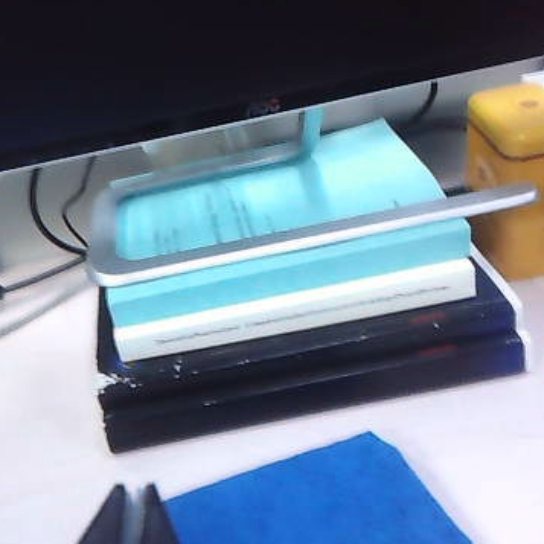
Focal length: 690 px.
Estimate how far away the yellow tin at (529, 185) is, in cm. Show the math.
Physical size ≈ 15.4 cm
Edges: (529, 84), (529, 278)
Size in the image = 278 − 84 = 194 px
Distance = focal length × physical size ÷ size in the image = 690 × 15.4 ÷ 194 = 54.8 cm
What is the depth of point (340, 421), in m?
0.475
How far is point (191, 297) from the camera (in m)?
0.478
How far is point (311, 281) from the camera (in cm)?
48.0
